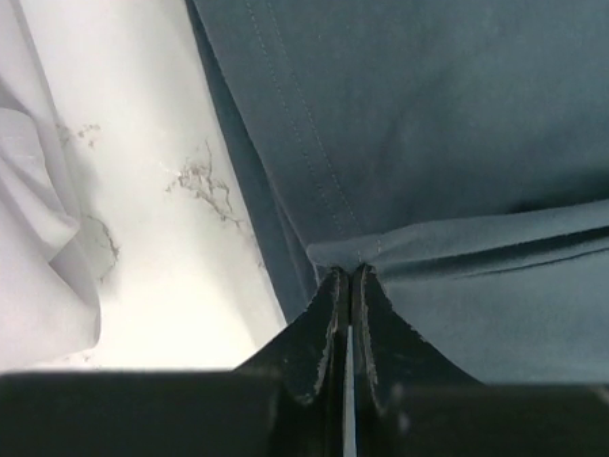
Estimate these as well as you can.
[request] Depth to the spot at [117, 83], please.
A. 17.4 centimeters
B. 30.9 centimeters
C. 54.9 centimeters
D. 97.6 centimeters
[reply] A
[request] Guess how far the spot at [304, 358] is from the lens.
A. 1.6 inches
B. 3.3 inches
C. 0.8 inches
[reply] B
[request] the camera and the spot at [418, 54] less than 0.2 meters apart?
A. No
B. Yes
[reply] B
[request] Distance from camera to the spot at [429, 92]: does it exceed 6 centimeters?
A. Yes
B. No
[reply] A
